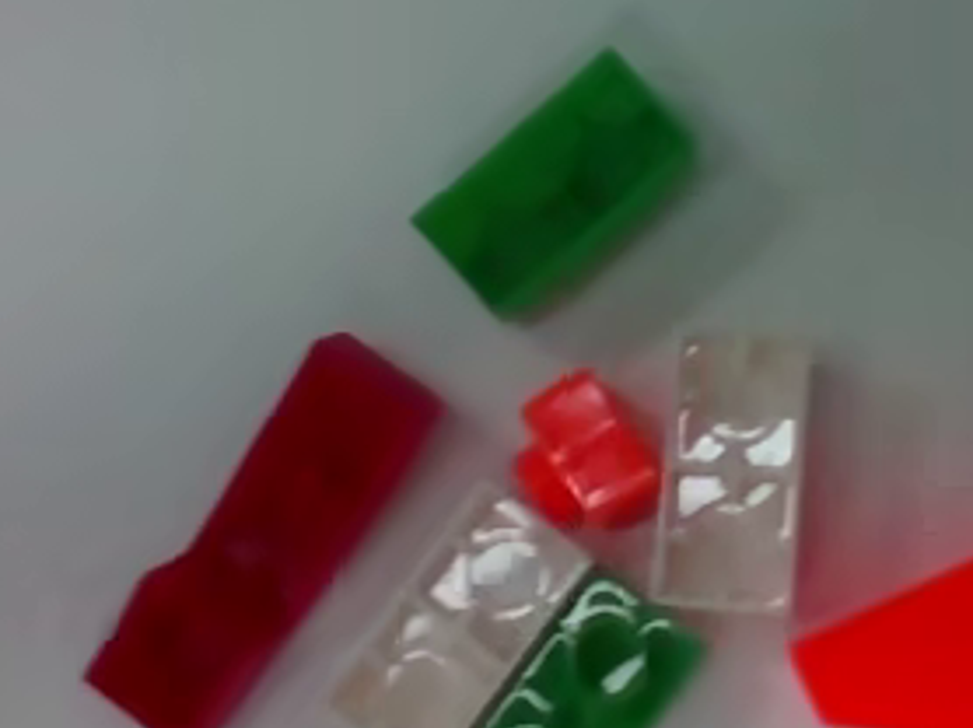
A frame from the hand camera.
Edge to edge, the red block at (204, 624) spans 0.6 in.
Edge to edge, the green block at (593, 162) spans 0.8 in.
